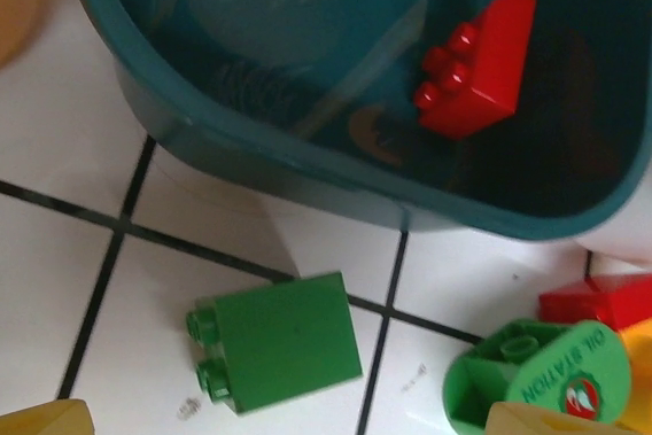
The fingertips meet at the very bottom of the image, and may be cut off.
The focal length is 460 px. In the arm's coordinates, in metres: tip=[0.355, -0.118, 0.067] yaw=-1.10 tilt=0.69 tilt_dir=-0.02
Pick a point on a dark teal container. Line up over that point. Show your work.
Dark teal container: pixel (262, 153)
Going straight down, the gripper lands at: (250, 401)
Offset right in the image ≈ -0.009 m (as if seen from straight overhead; perspective puts the point's pixel right of the landing spot)
Offset up in the image ≈ 0.054 m
Image right, in the arm's axes = (cos(yaw), sin(yaw)) = (cos(-1.10), sin(-1.10)) = (0.454, -0.891)
Image up, in the arm's axes = (-sin(yaw), cos(yaw)) = (0.891, 0.454)
Move = offset right × image right + offset up × image up = -0.009 × (0.454, -0.891) + 0.054 × (0.891, 0.454) = (0.044, 0.033) m
Goal = tip + move = (0.355, -0.118) + (0.044, 0.033) = (0.399, -0.085) m
Length of the move = √(0.044² + 0.033²) = 0.055 m
Lined up to begin with (within 0.02 m)? 0.055 ≥ 0.02, so no
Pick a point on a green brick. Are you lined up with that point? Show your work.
Green brick: pixel (279, 340)
Going straight down, the gripper lands at: (250, 401)
Offset right in the image ≈ 0.007 m
Offset up in the image ≈ 0.016 m
Image right, in the arm's axes = (cos(yaw), sin(yaw)) = (cos(-1.10), sin(-1.10)) = (0.454, -0.891)
Image up, in the arm's axes = (-sin(yaw), cos(yaw)) = (0.891, 0.454)
Move = offset right × image right + offset up × image up = 0.007 × (0.454, -0.891) + 0.016 × (0.891, 0.454) = (0.017, 0.001) m
Goal = tip + move = (0.355, -0.118) + (0.017, 0.001) = (0.372, -0.117) m
Length of the move = √(0.017² + 0.001²) = 0.017 m
Lined up (within 0.02 m)? 0.017 < 0.02, so yes
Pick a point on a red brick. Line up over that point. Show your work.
Red brick: pixel (474, 67)
Going straight down, the gripper lands at: (250, 401)
Offset right in the image ≈ 0.077 m
Offset up in the image ≈ 0.107 m
Image right, in the arm's axes = (cos(yaw), sin(yaw)) = (cos(-1.10), sin(-1.10)) = (0.454, -0.891)
Image up, in the arm's axes = (-sin(yaw), cos(yaw)) = (0.891, 0.454)
Move = offset right × image right + offset up × image up = 0.077 × (0.454, -0.891) + 0.107 × (0.891, 0.454) = (0.130, -0.020) m
Goal = tip + move = (0.355, -0.118) + (0.130, -0.020) = (0.485, -0.138) m
Length of the move = √(0.130² + (-0.020)²) = 0.132 m
Lined up to begin with (within 0.02 m)? 0.132 ≥ 0.02, so no
